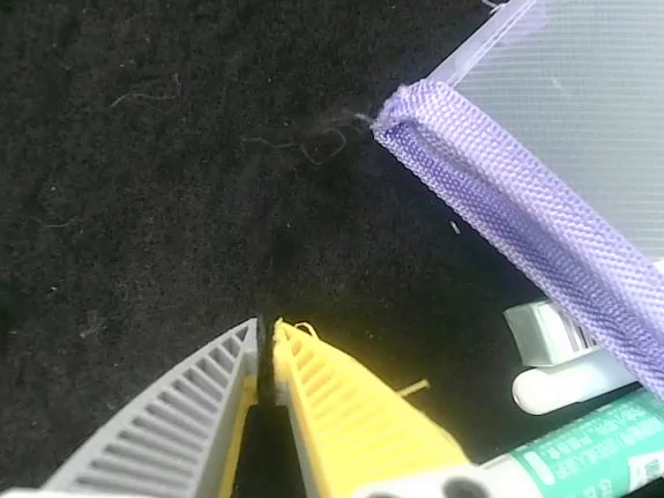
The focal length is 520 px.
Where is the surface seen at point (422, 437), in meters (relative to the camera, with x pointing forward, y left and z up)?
(0.092, -0.016, -0.033)

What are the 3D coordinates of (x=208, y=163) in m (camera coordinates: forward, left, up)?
(0.168, 0.040, 0.028)

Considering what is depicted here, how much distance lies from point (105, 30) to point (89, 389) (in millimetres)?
114

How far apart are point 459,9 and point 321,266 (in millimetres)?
97

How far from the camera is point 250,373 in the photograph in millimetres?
128

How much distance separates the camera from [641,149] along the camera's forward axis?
170 millimetres

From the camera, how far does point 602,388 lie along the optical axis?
154 mm

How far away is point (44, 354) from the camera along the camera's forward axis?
15.9 centimetres

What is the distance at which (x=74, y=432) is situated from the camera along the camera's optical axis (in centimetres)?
15.8

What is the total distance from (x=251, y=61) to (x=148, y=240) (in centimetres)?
6.7

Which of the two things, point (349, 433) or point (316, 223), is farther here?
point (316, 223)

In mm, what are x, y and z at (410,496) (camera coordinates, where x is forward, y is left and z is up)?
(74, -11, -34)

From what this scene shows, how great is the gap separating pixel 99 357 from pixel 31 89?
8.8 cm

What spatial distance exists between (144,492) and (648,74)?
0.186 m

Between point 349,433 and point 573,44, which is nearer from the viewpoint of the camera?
point 349,433

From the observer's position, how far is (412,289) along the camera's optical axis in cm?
16.9

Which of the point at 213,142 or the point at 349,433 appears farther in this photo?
the point at 213,142

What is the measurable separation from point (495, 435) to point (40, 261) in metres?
0.151

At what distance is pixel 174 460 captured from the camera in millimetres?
86

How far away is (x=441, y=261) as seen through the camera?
6.72 inches

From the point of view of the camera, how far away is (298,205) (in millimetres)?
169
